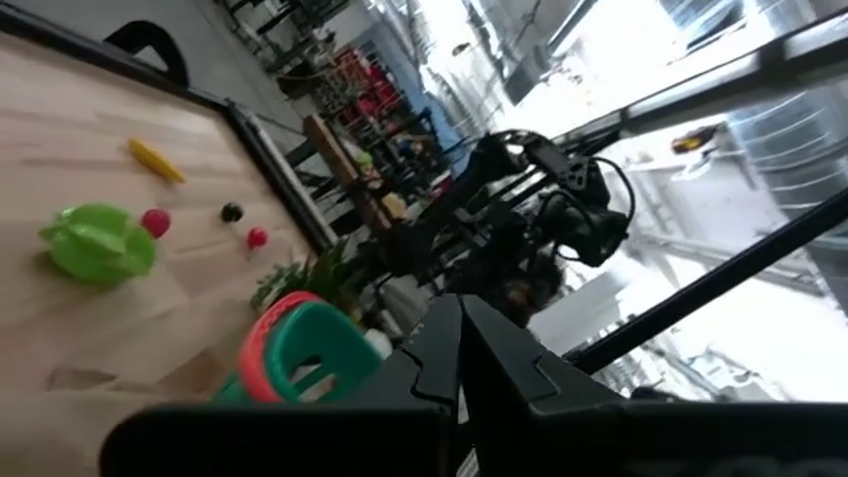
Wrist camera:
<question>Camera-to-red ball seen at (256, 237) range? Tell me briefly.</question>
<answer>Depth: 55.3 cm.</answer>
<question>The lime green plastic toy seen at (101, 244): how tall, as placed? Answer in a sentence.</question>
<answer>It's 4.6 cm tall.</answer>
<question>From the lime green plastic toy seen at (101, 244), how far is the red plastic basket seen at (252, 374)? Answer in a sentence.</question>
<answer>They're about 13.1 cm apart.</answer>
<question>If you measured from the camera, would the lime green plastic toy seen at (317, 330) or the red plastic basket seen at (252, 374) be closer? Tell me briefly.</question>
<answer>The red plastic basket, by the look of it.</answer>
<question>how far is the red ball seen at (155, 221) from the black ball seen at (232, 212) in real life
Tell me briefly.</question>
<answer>Just about 15.3 cm.</answer>
